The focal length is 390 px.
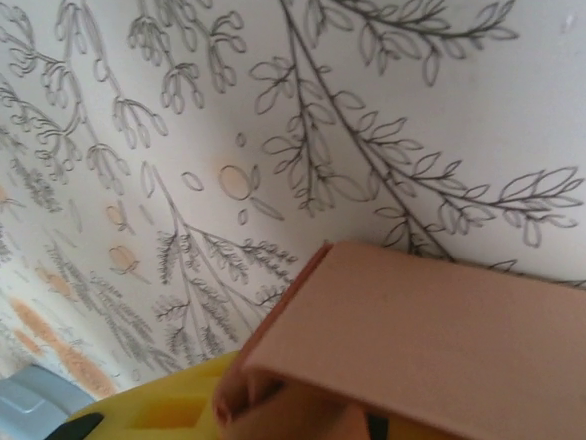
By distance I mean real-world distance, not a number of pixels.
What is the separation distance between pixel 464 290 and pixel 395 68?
0.041m

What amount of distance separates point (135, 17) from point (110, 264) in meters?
0.092

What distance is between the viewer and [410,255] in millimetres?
79

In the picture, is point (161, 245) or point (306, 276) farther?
point (161, 245)

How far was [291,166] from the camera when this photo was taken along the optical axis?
85 mm

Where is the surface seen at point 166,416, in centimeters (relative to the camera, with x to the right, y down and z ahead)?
(-2.1, 3.3, 6.6)

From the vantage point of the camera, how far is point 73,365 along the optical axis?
0.229 metres

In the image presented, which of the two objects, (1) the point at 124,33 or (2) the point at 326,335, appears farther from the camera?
(1) the point at 124,33

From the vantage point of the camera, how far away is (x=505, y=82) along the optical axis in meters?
0.058

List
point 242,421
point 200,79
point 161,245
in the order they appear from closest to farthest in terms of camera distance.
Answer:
1. point 242,421
2. point 200,79
3. point 161,245

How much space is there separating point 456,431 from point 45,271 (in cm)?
18.5

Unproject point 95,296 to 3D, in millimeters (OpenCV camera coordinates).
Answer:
(-84, 32, 166)

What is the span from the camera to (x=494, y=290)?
68 millimetres

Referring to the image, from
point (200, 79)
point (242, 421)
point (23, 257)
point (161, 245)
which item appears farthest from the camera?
point (23, 257)

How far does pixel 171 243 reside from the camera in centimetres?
12.0

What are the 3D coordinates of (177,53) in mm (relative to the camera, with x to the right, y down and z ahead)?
(-25, -36, 84)

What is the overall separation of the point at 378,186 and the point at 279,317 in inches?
1.26

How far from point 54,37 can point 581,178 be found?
0.120 metres

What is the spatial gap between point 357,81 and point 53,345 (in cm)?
23.9

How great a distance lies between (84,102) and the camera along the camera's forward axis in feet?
0.351

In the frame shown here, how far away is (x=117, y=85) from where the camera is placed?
0.098m

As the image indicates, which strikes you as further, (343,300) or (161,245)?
(161,245)

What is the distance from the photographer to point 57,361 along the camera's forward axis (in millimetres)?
239
